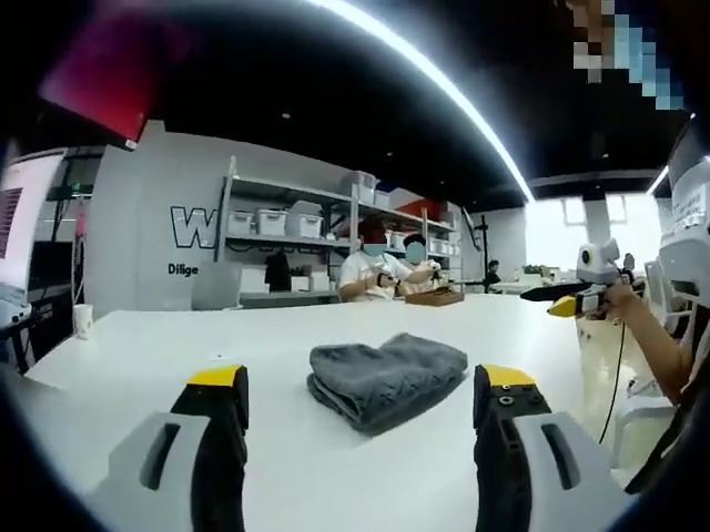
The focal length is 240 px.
Order the point at column 538, row 200 and the point at column 336, row 396 by distance to the camera: which is closest?
Answer:
The point at column 336, row 396.
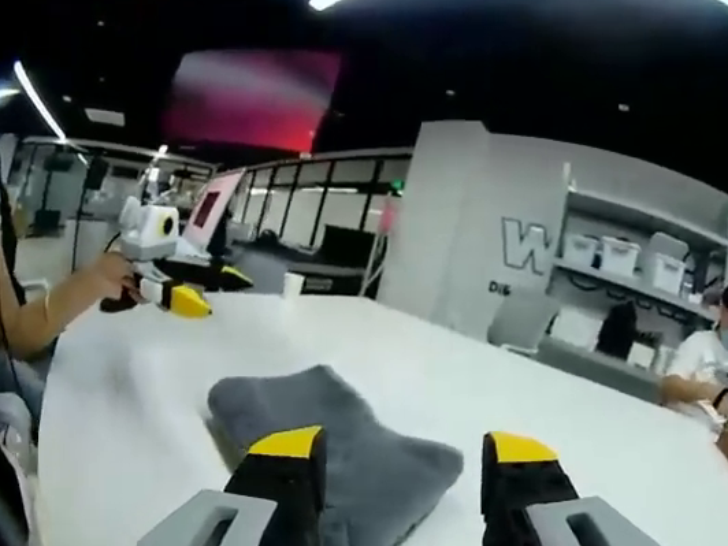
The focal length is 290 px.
Order the point at column 450, row 279 and the point at column 299, row 383 by distance to the camera: which is closest?
Answer:
The point at column 299, row 383.
